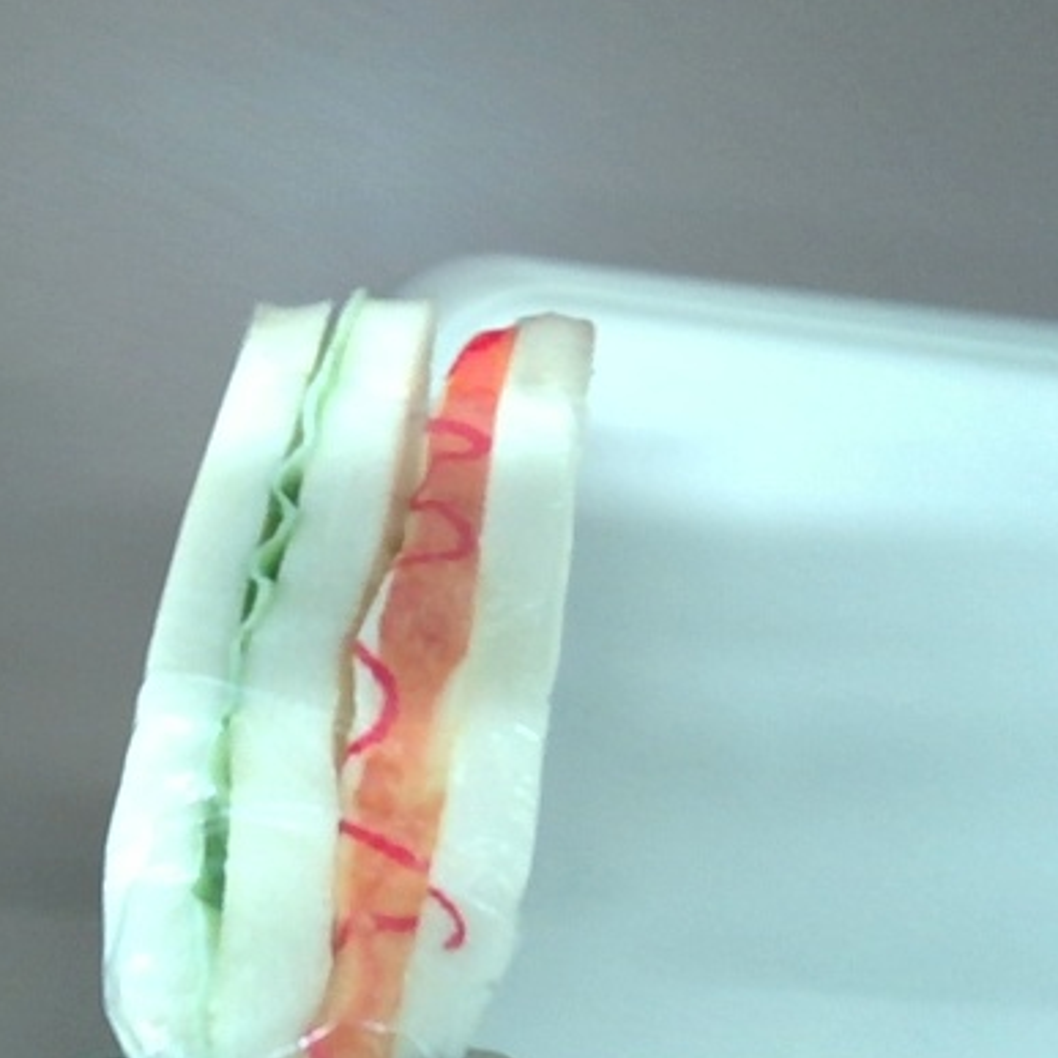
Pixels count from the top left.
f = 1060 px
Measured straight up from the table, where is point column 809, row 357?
0.0 centimeters

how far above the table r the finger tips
12.7 centimeters

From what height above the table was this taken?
26.7 centimeters

